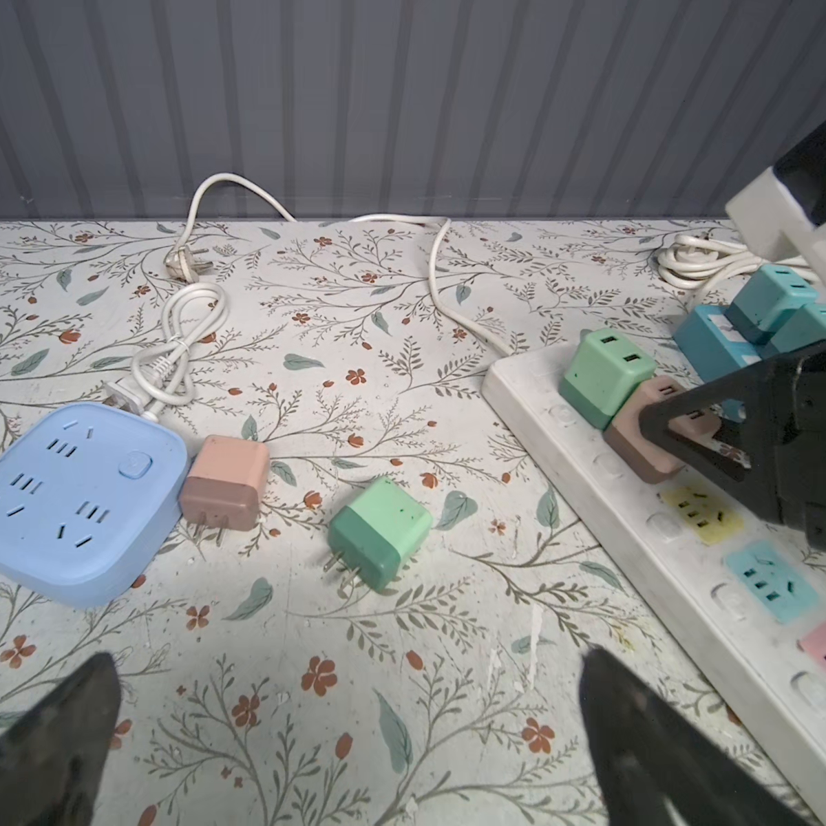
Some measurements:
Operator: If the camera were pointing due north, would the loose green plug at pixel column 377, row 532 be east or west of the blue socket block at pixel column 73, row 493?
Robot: East
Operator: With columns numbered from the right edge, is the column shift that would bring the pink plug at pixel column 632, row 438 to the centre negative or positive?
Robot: Positive
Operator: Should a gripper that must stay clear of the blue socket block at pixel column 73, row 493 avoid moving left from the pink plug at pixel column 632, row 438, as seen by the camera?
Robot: Yes
